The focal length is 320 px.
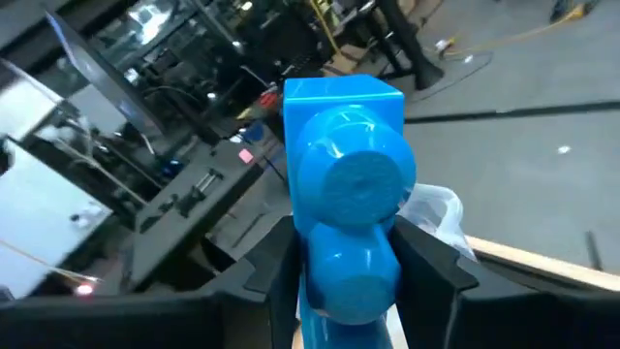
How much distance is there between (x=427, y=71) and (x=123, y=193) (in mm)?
2902

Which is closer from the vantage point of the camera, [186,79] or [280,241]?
[280,241]

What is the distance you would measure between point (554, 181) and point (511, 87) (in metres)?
0.901

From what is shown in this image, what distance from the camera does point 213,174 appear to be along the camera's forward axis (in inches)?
35.07

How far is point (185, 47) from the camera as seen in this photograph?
10.821ft

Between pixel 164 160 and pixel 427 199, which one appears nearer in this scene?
pixel 427 199

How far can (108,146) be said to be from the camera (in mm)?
2740

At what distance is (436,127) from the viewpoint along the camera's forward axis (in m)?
2.205

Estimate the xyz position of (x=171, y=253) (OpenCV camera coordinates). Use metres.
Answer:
(-0.356, 0.195, 0.776)

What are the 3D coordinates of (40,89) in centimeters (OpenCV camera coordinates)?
(-228.4, -70.4, 258.5)

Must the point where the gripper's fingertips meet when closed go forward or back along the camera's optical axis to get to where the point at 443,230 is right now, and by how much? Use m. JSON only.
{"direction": "forward", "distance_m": 0.183}

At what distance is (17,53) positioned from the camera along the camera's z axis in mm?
2483

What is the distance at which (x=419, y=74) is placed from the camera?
2.721 meters

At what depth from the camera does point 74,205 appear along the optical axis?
240.3cm

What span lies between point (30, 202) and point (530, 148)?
3.246 meters

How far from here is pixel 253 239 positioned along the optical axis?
8.530ft

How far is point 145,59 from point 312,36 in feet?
6.481

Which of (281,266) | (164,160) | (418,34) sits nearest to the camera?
(281,266)

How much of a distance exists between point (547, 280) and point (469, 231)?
47.98 inches

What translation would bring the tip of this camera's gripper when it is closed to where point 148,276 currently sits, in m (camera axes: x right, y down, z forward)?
(-0.415, 0.229, 0.649)

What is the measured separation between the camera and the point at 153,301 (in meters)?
0.035

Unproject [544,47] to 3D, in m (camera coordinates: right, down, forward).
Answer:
(1.529, -0.852, 2.083)

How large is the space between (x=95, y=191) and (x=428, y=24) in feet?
12.662

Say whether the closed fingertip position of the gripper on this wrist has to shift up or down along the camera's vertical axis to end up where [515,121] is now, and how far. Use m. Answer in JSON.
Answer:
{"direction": "up", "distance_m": 0.318}

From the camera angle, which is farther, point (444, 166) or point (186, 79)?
point (186, 79)

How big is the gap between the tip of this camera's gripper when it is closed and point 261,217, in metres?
2.759

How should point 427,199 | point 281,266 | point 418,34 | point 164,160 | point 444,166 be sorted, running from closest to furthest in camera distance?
point 281,266
point 427,199
point 444,166
point 164,160
point 418,34
